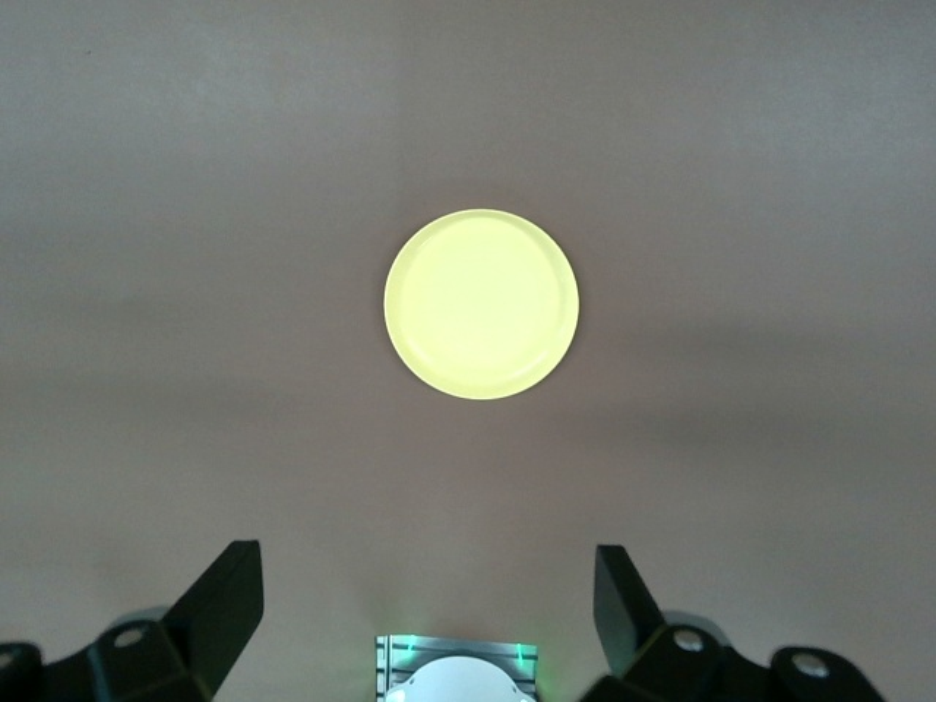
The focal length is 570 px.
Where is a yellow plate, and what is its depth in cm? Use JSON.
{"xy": [483, 293], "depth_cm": 55.1}
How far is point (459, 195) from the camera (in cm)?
52.7
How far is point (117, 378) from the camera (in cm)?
59.4
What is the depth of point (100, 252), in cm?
55.5
